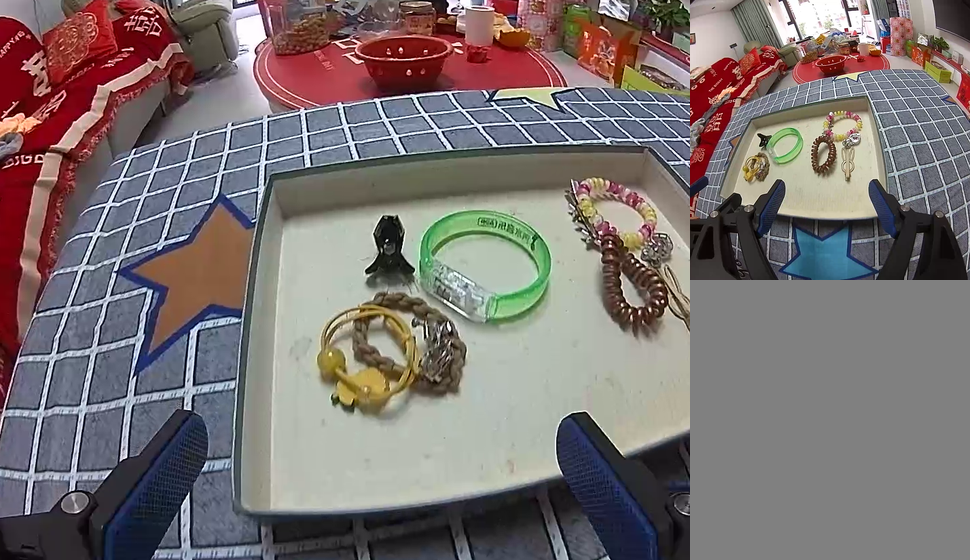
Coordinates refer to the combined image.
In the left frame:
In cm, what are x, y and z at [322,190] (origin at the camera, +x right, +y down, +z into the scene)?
(-1.5, -6.1, 28.1)

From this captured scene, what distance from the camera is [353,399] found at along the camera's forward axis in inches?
7.27

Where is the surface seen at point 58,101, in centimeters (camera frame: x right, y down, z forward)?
(-104.9, -64.7, 115.3)

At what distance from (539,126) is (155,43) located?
1.928 m

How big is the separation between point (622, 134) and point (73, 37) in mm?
2179

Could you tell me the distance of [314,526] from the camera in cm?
15.4

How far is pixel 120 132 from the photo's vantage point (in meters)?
1.295

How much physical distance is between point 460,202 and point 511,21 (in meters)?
2.606

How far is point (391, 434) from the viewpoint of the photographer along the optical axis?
0.176m

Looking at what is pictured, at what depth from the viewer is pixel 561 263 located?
22.7 cm

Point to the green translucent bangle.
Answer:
(485, 264)

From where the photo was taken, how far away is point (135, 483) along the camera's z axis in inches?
2.82

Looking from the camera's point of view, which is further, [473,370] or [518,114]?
[518,114]

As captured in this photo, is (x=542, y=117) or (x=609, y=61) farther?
(x=609, y=61)

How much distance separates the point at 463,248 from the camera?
0.245 m

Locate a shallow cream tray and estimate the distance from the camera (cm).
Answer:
(267,249), 24.5 cm

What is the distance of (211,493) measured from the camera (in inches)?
6.63

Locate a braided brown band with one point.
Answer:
[417, 338]

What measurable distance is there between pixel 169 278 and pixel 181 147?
0.668ft

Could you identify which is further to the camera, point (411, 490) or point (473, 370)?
point (473, 370)
